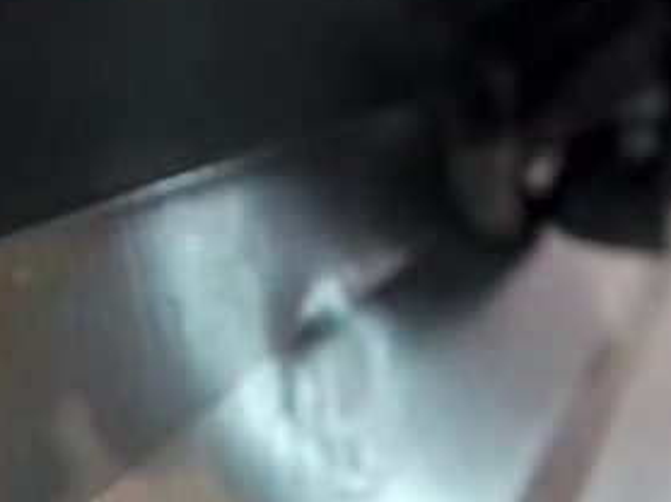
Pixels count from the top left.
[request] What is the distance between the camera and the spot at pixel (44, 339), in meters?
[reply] The depth is 0.057 meters.
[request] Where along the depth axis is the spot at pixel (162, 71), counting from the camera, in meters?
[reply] About 0.057 meters.
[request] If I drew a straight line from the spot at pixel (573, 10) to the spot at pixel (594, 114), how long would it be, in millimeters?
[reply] I'd say 21 millimeters.
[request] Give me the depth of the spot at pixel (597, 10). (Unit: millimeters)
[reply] 155 millimeters from the camera.
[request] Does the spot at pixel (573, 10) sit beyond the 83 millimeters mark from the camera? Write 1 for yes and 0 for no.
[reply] 1
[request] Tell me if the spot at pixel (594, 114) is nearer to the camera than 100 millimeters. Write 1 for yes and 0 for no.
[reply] 0
